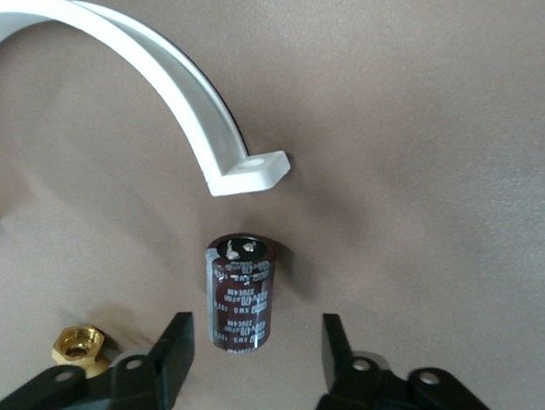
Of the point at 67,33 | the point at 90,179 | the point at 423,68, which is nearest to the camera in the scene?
the point at 423,68

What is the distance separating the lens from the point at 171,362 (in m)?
0.130

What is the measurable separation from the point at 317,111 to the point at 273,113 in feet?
0.057

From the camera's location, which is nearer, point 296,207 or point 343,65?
point 343,65

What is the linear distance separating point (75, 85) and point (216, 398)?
188 mm

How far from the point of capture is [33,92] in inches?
6.54

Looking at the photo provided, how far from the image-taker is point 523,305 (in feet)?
0.491

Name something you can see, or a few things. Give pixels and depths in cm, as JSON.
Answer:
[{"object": "brass nut", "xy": [78, 344], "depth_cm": 20.9}, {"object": "white curved clamp", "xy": [164, 82], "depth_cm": 12.2}, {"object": "dark brown electrolytic capacitor", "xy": [242, 291], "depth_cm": 14.7}]

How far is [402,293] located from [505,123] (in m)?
0.081

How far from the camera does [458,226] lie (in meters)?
0.143

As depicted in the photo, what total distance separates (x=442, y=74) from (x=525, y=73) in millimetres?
26

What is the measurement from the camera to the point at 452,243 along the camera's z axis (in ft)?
0.481

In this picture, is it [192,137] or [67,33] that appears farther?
[67,33]

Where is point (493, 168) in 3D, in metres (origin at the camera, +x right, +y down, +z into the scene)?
(0.083, -0.014, 0.132)

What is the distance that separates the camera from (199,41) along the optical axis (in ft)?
0.458

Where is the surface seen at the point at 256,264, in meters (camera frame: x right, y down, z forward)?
(-0.006, 0.024, 0.147)

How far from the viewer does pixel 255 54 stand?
5.37 inches

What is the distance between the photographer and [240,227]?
168 mm
